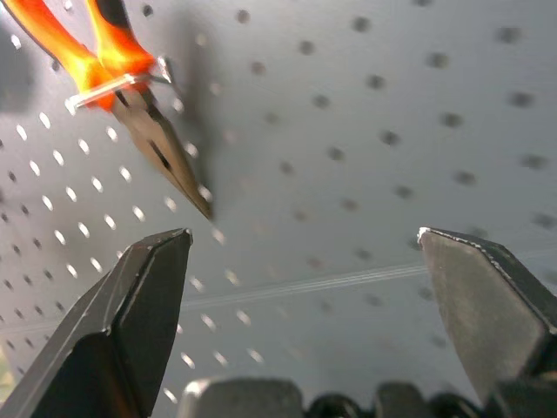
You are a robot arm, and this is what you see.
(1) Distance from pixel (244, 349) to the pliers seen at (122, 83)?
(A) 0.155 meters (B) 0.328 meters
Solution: A
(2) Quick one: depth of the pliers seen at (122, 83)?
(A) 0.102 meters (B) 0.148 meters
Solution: B
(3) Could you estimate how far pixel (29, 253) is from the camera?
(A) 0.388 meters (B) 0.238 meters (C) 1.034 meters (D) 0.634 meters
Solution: B
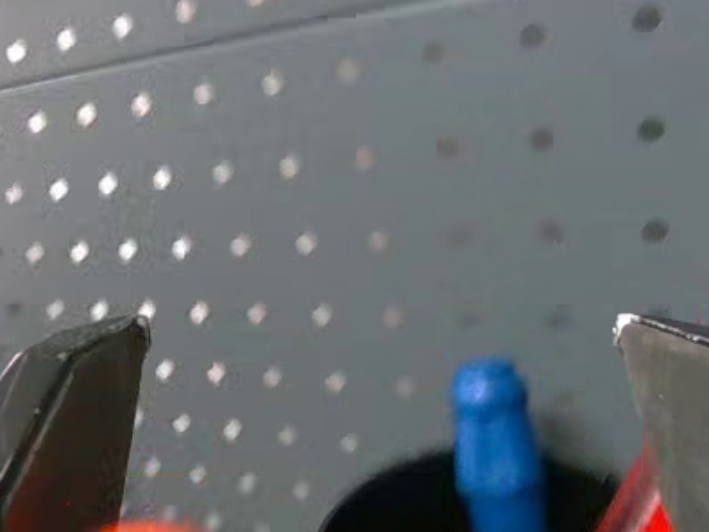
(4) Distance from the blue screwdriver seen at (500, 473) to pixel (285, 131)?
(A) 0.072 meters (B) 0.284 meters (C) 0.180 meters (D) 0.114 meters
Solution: D
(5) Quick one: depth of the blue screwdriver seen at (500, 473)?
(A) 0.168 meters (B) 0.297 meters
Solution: A
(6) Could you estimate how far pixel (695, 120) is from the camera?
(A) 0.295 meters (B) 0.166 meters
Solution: B
